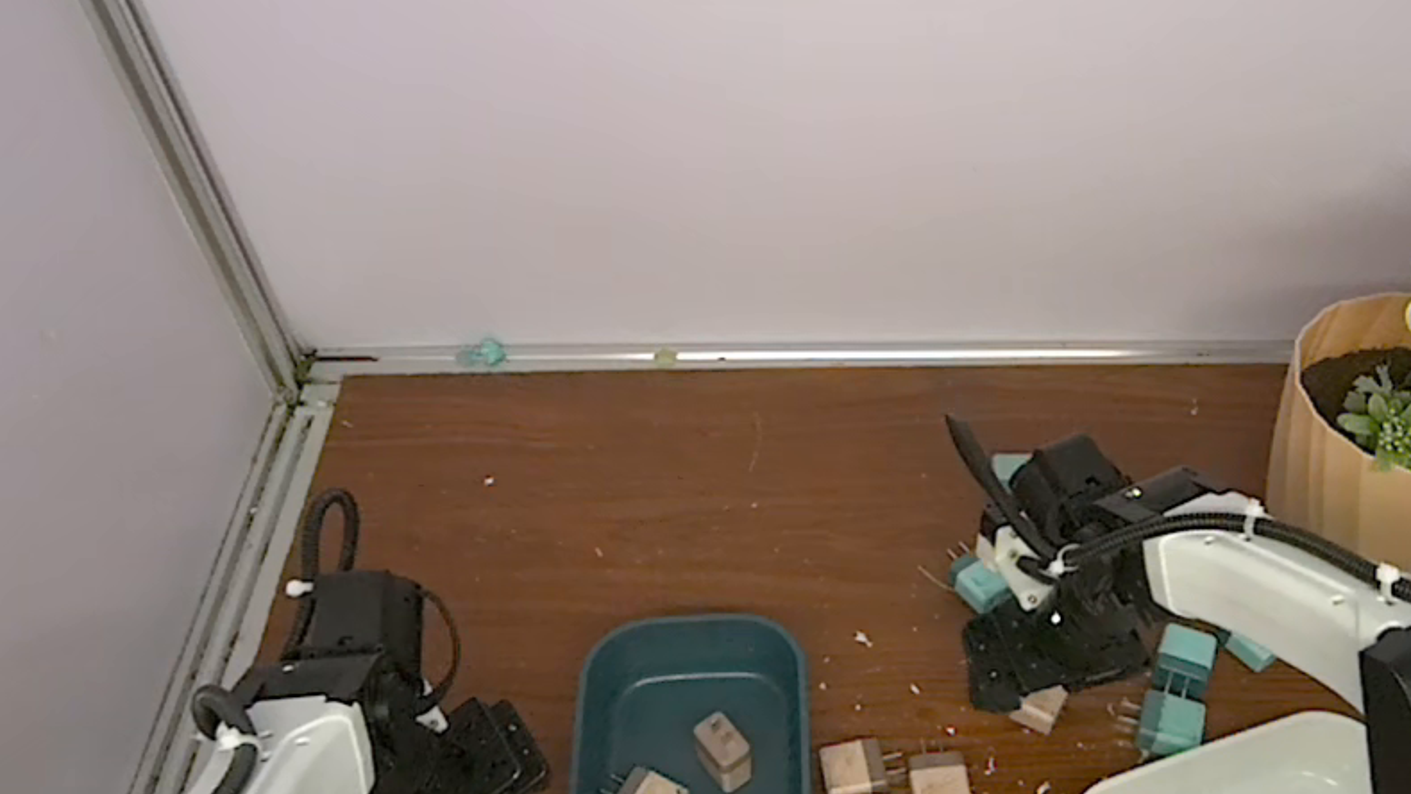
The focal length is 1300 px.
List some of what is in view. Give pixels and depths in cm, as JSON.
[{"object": "dark teal storage tray", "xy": [646, 685], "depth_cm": 99.5}]
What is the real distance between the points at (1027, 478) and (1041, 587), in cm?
9.4
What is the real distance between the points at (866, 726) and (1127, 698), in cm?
20.2
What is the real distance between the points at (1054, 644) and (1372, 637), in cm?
31.5
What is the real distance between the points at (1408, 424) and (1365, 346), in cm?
16.4
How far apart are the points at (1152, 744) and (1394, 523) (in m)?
0.24
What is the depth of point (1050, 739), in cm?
97.8
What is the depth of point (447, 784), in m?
0.77
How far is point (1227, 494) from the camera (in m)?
0.73
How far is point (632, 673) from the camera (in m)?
0.98
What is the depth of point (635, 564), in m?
1.09
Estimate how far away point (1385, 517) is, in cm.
93.9
